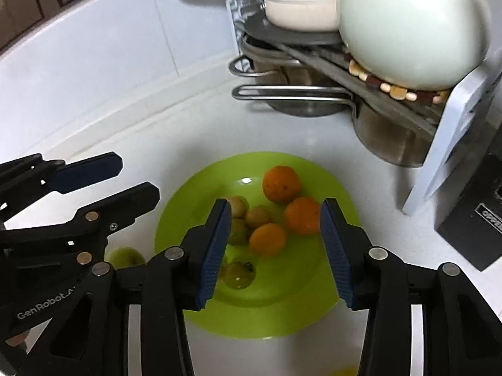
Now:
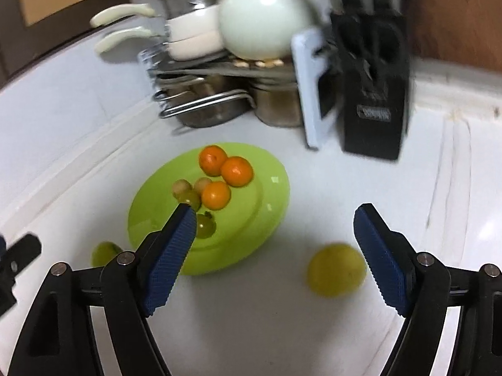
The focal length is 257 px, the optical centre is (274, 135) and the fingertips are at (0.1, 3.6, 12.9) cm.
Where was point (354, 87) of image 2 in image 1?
[490, 179]
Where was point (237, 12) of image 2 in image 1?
[374, 0]
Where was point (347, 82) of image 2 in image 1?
[485, 164]
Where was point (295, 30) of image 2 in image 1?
[456, 69]
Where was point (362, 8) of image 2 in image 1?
out of view
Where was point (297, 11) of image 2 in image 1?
[466, 39]
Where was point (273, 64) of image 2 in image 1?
[403, 95]
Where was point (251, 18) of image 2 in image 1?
[393, 19]
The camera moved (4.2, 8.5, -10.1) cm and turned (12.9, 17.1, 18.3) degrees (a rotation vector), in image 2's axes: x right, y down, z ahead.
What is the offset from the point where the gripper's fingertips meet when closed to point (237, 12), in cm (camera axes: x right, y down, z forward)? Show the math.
Same point in image 1: (374, 0)
Lens distortion: significant, but it mostly cancels in the depth
Corrected for the turn = (374, 0) rotated by (-12.9, -17.1, -18.3) degrees = (257, 61)
Disparity in y = 61 - 12 = 49 px
Pixels from centre = 61 - 135 = -74 px
Depth = (focal length · move down - pixels from centre · move ahead) / disparity = (257 · 8.5 - (-74) · (-10.1)) / 49 = (2184.5 - 747.4) / 49 = 1437.1 / 49 = 29.3 cm
Right of the camera ≈ -4.6 cm
Down from the camera ≈ -15.4 cm
From the fingertips = (right, down, depth) - fingertips = (-4.6, -15.4, 29.3) - (0.1, 3.6, 12.9) = (-4.7, -19.0, 16.4) cm
Is that point where the fingertips would close? no
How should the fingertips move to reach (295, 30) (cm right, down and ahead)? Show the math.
Same point in image 1: (456, 69)
Lens distortion: too large to triangulate
Depth ≈ 30.3 cm
Right of the camera ≈ 2.6 cm
Down from the camera ≈ -13.2 cm
From the fingertips = (right, down, depth) - fingertips = (2.6, -13.2, 30.3) - (0.1, 3.6, 12.9) = (2.5, -16.8, 17.4) cm
Is that point where the fingertips would close? no
